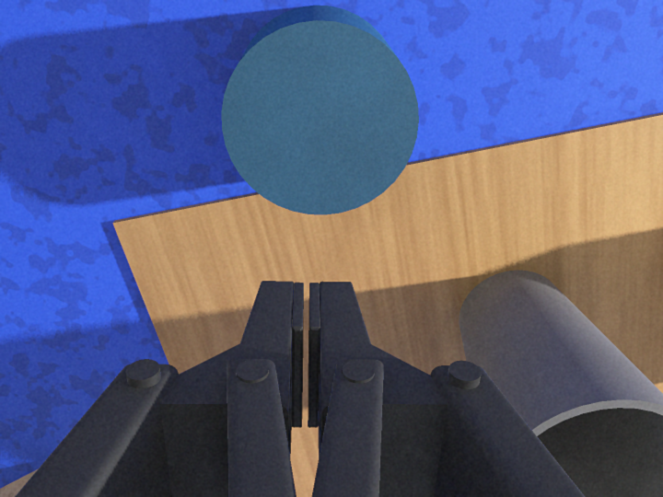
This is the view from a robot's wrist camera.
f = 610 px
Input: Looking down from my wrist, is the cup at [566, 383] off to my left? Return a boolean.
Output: false
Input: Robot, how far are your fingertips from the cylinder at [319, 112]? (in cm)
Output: 9.0 cm.
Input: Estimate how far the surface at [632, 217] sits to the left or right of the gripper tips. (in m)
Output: It comes to 0.133 m to the right.
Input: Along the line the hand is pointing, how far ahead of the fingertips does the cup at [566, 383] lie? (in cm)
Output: Close to 4.6 cm.
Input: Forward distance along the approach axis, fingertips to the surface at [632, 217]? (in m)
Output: I'd say 0.129 m.
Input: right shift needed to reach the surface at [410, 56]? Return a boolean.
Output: true
